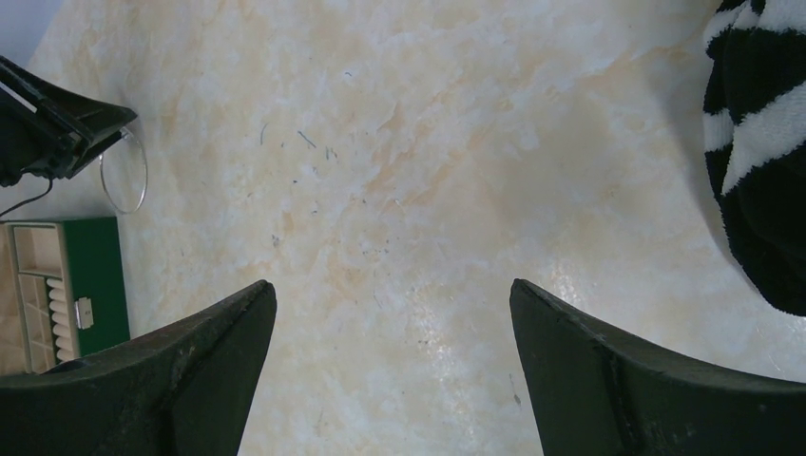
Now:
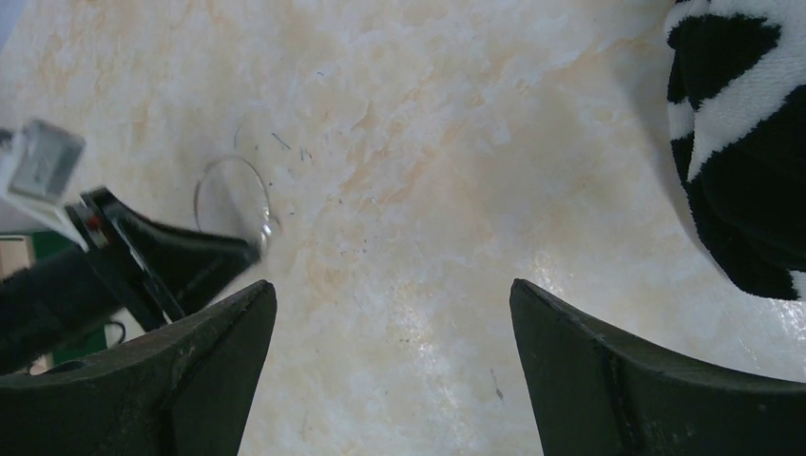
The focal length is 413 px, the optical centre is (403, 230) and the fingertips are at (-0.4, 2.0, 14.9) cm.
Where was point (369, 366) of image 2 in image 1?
[387, 365]
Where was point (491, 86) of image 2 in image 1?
[521, 92]
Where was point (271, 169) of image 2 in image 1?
[296, 167]
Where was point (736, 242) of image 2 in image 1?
[771, 258]
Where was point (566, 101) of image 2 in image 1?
[596, 108]
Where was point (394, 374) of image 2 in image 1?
[412, 375]
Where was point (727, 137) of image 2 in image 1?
[770, 153]
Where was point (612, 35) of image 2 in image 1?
[647, 43]
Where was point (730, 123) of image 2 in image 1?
[774, 140]
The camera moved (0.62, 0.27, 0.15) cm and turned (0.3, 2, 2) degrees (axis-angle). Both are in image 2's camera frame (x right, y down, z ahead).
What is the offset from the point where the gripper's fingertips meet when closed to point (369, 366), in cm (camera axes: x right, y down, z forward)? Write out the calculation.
Same point in image 1: (387, 365)
Lens distortion: small
With the camera's turn undone = (387, 365) rotated by (-0.3, -2, -2) degrees = (377, 368)
Shift in x = 377 - 369 = 8 px, too small to triangulate
Depth: about 33.1 cm
Right of the camera = (x - centre x) * depth / focal length = (369 - 403) * 33.1 / 413 = -2.7 cm
Down from the camera = (y - centre y) * depth / focal length = (366 - 230) * 33.1 / 413 = 10.9 cm
Offset = (right, down, depth) - fingertips = (-2.7, 10.9, 33.1) - (-0.4, 2.0, 14.9) = (-2.3, 8.9, 18.2) cm
Between the fingers? no
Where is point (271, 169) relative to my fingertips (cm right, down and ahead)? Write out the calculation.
Same point in image 1: (296, 167)
Lens distortion: small
With the camera's turn undone = (296, 167) rotated by (-0.3, -2, -2) degrees = (278, 173)
Shift in x = 278 - 271 = 7 px, too small to triangulate
Depth: about 35.6 cm
Right of the camera = (x - centre x) * depth / focal length = (271 - 403) * 35.6 / 413 = -11.4 cm
Down from the camera = (y - centre y) * depth / focal length = (169 - 230) * 35.6 / 413 = -5.3 cm
Offset = (right, down, depth) - fingertips = (-11.4, -5.3, 35.6) - (-0.4, 2.0, 14.9) = (-11.0, -7.3, 20.7) cm
Between the fingers? no
